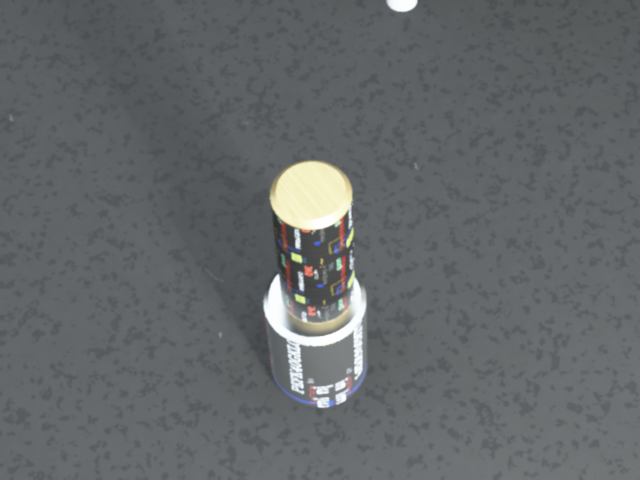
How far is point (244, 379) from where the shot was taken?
117.1 centimetres

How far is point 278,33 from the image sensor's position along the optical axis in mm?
1352

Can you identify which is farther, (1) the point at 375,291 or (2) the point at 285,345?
(1) the point at 375,291

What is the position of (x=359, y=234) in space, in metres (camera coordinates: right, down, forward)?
(0.032, -0.005, 1.237)

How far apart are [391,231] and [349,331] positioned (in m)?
0.187

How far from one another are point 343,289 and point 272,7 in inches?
16.32

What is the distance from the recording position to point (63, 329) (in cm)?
119.9

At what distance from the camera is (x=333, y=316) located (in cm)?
106.1

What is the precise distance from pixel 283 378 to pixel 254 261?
0.130 m

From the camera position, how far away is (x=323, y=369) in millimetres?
1097

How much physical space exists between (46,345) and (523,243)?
0.393 m

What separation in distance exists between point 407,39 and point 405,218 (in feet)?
0.622

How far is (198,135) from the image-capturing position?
1.295m

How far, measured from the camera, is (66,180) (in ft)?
4.183

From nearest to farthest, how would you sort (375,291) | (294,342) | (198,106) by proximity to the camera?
(294,342) < (375,291) < (198,106)

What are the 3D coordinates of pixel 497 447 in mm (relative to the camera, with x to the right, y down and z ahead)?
(134, 156, 1134)

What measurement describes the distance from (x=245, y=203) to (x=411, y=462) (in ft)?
0.883

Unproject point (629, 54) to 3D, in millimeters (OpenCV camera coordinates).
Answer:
(273, -164, 1327)

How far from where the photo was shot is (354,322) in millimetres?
1071

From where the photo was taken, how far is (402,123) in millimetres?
1295

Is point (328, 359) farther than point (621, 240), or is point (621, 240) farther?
point (621, 240)

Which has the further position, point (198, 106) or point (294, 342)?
point (198, 106)

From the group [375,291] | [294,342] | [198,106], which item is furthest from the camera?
[198,106]
